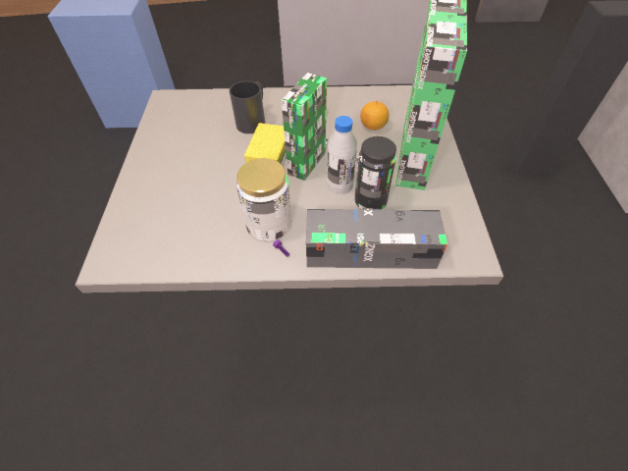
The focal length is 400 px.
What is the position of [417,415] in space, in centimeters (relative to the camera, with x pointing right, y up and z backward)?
(33.4, -58.1, -127.9)

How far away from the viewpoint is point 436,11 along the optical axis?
628 mm

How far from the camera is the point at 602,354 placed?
54.88 inches

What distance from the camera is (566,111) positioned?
5.404 feet

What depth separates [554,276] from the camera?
1589mm

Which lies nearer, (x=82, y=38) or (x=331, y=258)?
(x=331, y=258)

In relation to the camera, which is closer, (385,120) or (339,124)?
(339,124)

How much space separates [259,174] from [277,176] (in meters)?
0.03

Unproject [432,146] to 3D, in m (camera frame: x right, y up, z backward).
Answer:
(0.207, 0.155, -0.694)

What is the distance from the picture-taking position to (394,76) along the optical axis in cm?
237.3

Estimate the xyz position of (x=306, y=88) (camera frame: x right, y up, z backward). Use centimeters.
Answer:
(-1.3, 25.5, -68.9)

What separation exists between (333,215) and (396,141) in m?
0.32

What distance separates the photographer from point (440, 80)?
597mm

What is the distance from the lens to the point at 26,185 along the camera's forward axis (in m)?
1.92

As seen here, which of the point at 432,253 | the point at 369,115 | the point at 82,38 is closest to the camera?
the point at 432,253

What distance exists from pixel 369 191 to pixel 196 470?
40.52 inches

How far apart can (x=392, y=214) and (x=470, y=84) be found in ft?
7.00

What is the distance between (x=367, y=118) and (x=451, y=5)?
26.8 cm

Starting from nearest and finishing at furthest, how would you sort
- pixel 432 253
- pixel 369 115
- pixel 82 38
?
pixel 432 253, pixel 369 115, pixel 82 38

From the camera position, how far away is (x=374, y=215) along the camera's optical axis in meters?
0.65

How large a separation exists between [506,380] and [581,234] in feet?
2.62

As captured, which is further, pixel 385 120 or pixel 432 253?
pixel 385 120

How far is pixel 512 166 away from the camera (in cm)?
196.8
